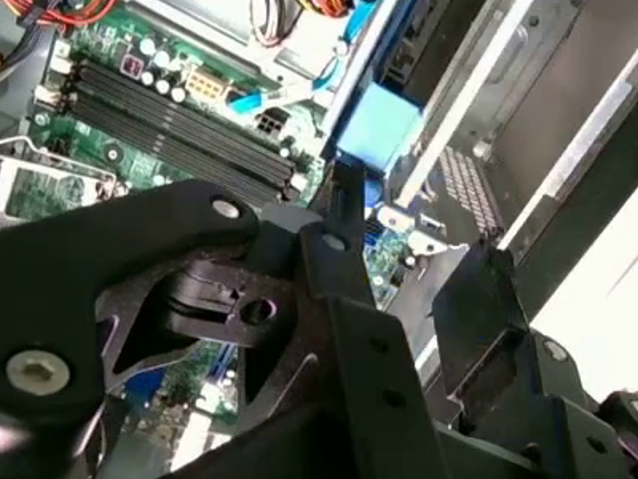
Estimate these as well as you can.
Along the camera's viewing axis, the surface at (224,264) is 10.8cm out.
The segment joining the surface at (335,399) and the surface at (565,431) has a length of 3.7cm.
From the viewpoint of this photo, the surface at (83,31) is 35.9cm away.
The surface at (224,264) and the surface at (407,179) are 14.1cm apart.
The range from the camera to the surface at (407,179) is 23.7cm.
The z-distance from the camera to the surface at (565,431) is 8.9cm.
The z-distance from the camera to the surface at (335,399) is 8.0cm.
